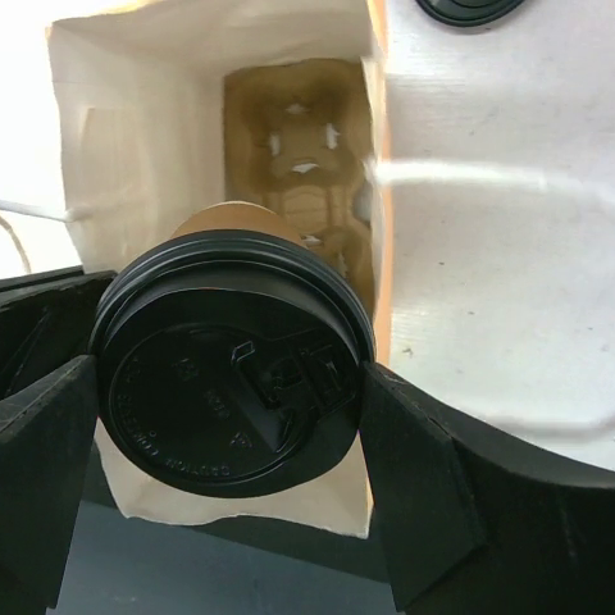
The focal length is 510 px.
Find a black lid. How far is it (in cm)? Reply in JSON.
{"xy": [232, 340], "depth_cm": 13.2}
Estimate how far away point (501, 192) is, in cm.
38.8
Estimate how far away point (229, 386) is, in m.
0.135
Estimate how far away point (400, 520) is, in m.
0.107
